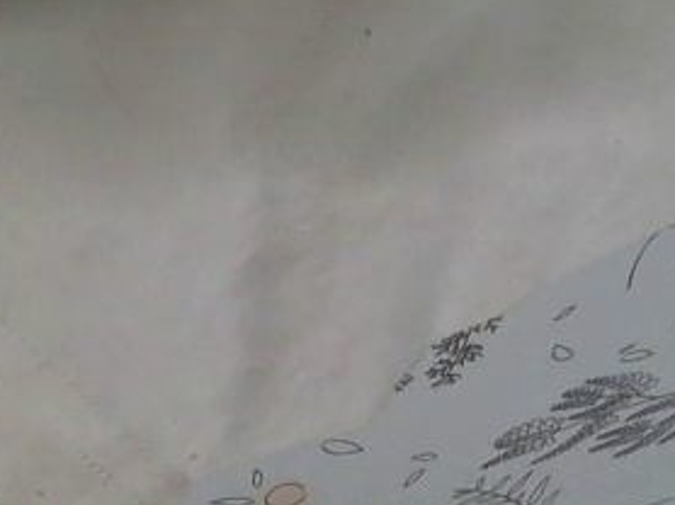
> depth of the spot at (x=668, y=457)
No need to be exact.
Maybe 0.20m.
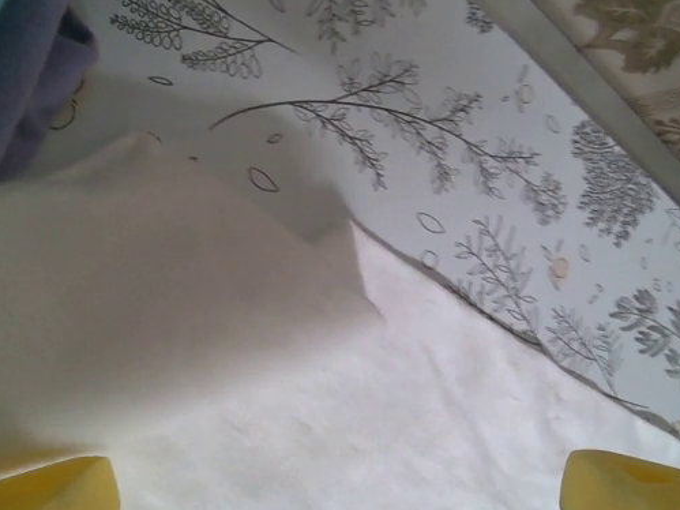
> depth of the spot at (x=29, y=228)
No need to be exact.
Maybe 0.09m.
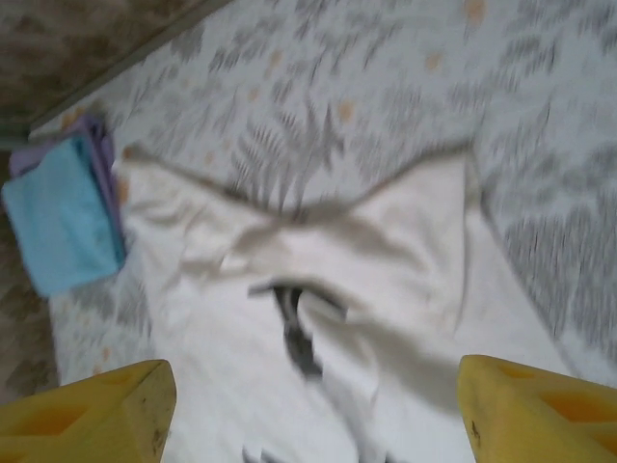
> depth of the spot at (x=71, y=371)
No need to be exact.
Maybe 0.64m.
